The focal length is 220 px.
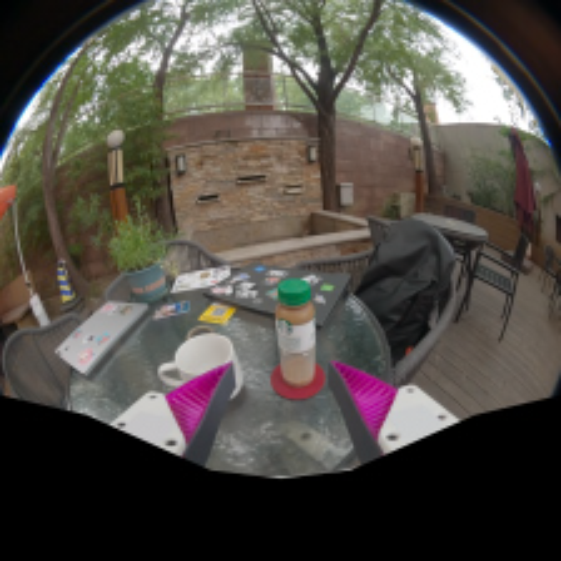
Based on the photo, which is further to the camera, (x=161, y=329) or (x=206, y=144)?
(x=206, y=144)

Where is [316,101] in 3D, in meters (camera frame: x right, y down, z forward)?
(0.809, -3.978, 3.612)

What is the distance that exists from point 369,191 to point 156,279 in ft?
18.33

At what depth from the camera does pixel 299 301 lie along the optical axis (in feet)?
0.83

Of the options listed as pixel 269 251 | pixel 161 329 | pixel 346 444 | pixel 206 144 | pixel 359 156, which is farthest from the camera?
pixel 359 156

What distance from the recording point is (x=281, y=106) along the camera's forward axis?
3446 mm

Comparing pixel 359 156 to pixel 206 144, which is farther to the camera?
pixel 359 156

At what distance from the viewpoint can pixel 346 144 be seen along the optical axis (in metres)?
4.27

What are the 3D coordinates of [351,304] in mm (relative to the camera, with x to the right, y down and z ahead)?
(175, 61, 516)

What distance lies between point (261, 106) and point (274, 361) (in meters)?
4.59

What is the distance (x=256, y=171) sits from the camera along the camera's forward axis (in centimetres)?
368.9

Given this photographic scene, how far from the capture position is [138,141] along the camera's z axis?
204.3cm

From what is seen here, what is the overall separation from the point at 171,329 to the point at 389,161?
6.35 m

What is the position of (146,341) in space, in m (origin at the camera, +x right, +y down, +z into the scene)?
(-0.313, 0.145, 0.427)

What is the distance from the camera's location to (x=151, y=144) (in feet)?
7.10

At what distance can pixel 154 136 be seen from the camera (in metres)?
2.15

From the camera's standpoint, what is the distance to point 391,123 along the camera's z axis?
4.31 m

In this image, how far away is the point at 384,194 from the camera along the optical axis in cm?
516.2

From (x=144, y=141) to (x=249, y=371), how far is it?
10.664ft

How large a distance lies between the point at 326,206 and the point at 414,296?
4.51 m

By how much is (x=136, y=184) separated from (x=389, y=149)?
591.1cm

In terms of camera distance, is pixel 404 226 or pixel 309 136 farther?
pixel 309 136

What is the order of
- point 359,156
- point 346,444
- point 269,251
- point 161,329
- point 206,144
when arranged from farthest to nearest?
1. point 359,156
2. point 206,144
3. point 269,251
4. point 161,329
5. point 346,444
